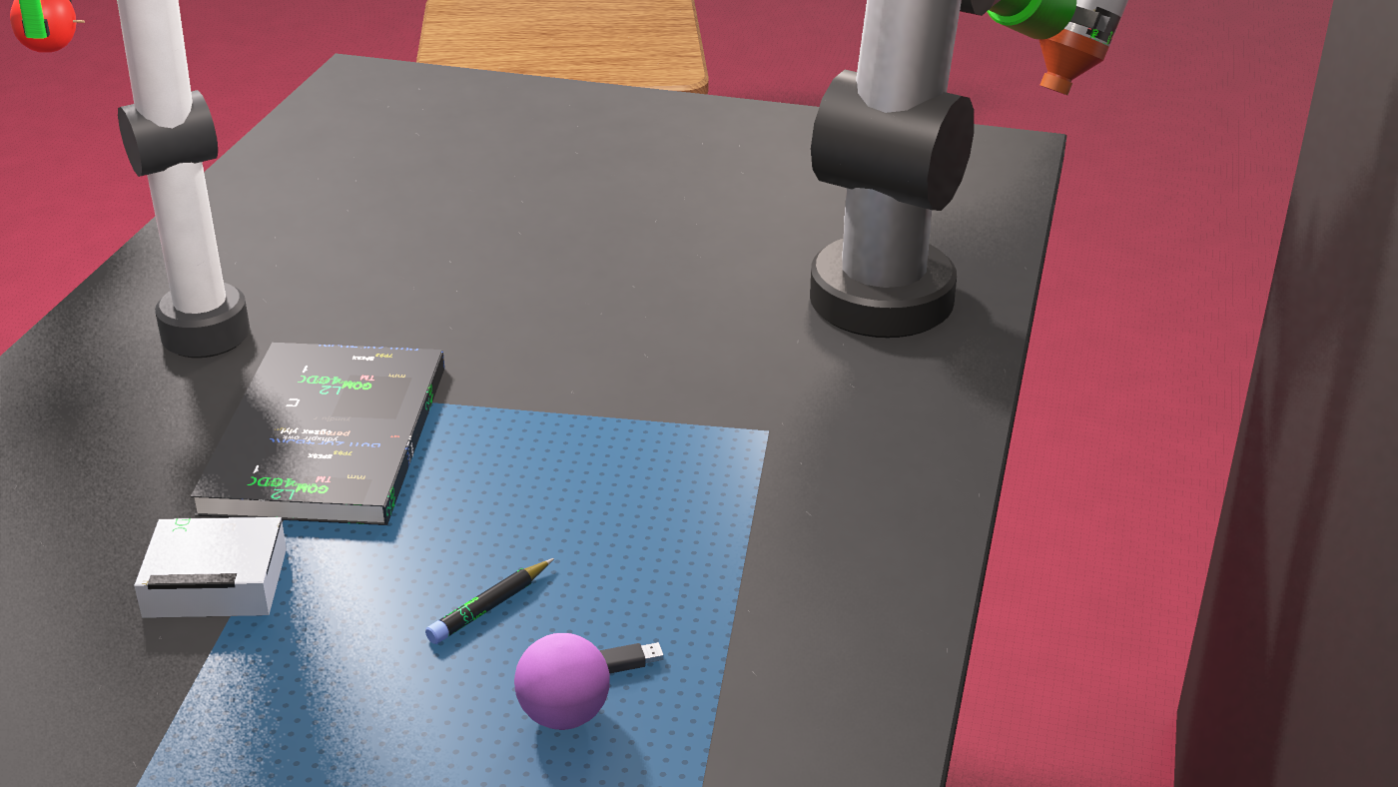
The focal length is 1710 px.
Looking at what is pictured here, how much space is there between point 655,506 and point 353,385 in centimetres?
26.5

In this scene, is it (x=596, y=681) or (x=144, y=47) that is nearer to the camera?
(x=596, y=681)

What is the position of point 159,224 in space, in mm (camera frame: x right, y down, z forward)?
(-416, -130, 1314)

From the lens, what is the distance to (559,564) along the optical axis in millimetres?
1150

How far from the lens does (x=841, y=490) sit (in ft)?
4.00

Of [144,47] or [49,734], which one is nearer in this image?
[49,734]

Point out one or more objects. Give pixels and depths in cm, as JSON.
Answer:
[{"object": "ball", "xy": [561, 681], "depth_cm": 98.8}, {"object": "plug", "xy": [631, 656], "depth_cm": 106.2}]

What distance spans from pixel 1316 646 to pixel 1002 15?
2.351 feet

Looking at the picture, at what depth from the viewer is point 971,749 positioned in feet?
6.69

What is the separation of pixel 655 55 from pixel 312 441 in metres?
1.49

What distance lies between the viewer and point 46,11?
1562 mm

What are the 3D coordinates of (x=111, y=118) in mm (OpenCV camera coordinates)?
(-1203, -563, 3493)

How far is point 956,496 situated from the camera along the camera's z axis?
3.981 ft

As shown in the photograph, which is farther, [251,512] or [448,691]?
[251,512]

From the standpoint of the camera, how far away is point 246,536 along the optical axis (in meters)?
1.13

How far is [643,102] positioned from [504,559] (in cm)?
74.3

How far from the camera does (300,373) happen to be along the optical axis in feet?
4.30

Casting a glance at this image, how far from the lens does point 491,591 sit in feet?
3.63
